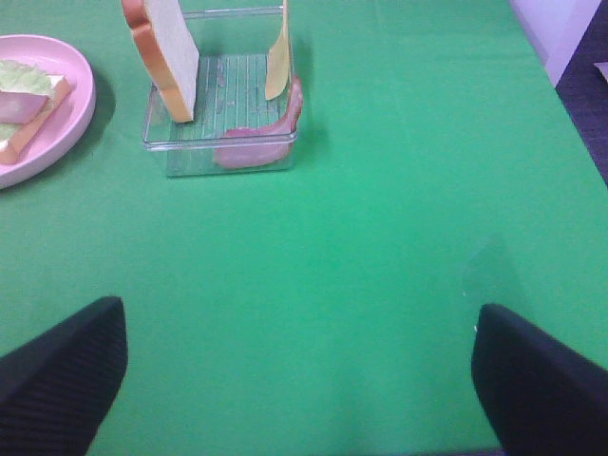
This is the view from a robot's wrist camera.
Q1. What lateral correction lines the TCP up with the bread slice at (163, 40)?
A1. 0.116 m to the left

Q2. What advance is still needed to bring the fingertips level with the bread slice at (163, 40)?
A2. 0.346 m

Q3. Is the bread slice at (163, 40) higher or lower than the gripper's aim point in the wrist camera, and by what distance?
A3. 0.063 m up

